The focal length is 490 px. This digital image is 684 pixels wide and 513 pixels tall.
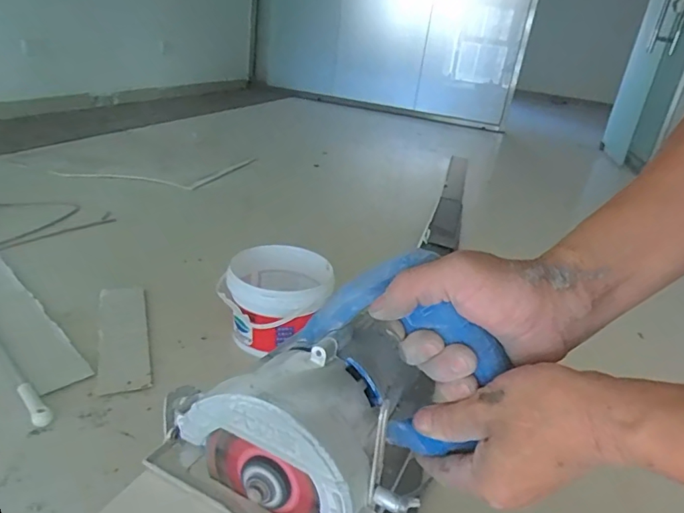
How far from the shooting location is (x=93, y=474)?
75.4 centimetres

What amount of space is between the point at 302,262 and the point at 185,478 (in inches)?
34.57

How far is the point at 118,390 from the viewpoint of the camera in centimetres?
91.5

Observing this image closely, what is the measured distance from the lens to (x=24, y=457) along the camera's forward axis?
76.4 cm

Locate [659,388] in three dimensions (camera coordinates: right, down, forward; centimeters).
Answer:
(15.3, 6.4, 23.8)

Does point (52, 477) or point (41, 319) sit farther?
point (41, 319)

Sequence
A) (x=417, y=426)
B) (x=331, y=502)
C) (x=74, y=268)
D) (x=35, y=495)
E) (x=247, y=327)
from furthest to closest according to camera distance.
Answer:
(x=74, y=268) → (x=247, y=327) → (x=35, y=495) → (x=417, y=426) → (x=331, y=502)

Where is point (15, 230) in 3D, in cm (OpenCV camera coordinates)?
(-93.1, -7.4, 141.0)

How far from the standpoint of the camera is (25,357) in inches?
40.71

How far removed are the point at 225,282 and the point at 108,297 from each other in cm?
33.2

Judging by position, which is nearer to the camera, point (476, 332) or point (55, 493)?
point (476, 332)

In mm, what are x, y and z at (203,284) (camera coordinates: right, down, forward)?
(-380, 76, 1352)

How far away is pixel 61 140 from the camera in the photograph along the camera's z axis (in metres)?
2.371

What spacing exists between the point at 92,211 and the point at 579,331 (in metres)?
1.622

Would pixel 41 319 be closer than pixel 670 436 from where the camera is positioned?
No

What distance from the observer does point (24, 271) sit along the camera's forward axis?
1.232 meters

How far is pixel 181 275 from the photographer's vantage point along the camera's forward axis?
1.328 metres

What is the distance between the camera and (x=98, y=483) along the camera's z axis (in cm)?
73.7

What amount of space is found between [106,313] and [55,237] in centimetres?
48.3

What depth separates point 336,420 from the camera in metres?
0.290

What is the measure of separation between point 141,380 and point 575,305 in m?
0.855

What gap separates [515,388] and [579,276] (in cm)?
7.8

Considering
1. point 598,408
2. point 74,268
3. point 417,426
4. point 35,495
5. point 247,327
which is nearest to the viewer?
point 598,408
